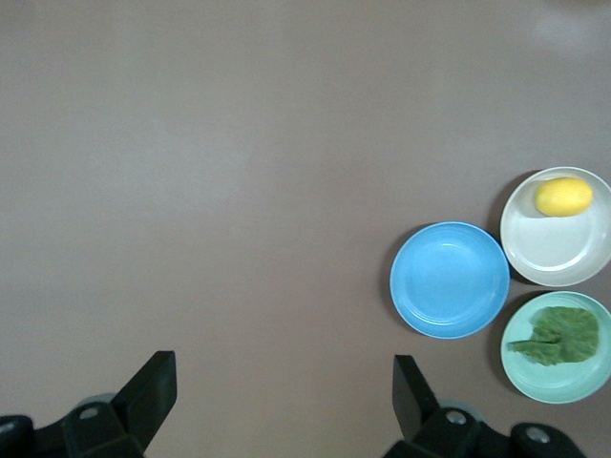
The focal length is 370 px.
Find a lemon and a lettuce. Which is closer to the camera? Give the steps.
Lemon: pixel (567, 196), depth: about 54.8 cm
Lettuce: pixel (565, 333), depth: about 63.1 cm
Compare the depths: 54.8 < 63.1
Answer: lemon
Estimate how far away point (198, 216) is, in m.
0.624
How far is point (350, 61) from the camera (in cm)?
59.9
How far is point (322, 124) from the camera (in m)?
0.609
